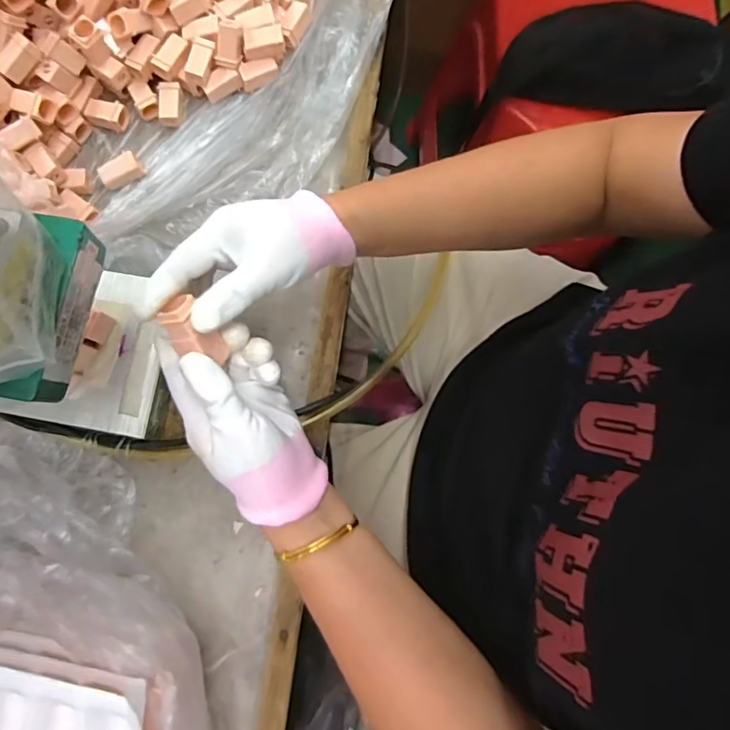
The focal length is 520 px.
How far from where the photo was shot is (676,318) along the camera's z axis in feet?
0.889

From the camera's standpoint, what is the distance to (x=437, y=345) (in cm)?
54.2

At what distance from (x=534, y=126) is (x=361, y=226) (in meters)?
0.459

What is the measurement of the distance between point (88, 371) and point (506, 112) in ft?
1.983

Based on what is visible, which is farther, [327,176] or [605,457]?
[327,176]

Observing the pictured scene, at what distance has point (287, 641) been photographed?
392mm

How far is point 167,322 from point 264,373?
0.072 meters

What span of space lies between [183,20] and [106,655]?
497 millimetres

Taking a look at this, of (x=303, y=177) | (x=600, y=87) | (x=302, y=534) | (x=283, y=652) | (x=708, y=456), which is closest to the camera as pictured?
(x=708, y=456)

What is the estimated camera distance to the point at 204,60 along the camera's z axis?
0.426m

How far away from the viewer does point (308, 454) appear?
13.73 inches

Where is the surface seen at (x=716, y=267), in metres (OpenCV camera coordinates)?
(0.166, -0.049, 0.273)

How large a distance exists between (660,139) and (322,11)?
1.091 ft

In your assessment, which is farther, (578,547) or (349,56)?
(349,56)

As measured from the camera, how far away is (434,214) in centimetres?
35.4

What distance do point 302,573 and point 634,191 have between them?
317mm

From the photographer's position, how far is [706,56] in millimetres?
625

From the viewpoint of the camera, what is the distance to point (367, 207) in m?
0.338

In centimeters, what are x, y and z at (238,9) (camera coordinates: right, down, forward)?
(-11.6, -32.4, 43.3)

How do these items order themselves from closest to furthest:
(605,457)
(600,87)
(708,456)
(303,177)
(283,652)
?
(708,456) → (605,457) → (283,652) → (303,177) → (600,87)

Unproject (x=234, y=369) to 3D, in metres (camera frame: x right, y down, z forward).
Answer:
(-0.095, 0.002, 0.362)

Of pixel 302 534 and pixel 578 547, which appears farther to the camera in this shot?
pixel 302 534

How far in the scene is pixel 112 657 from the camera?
31.8cm
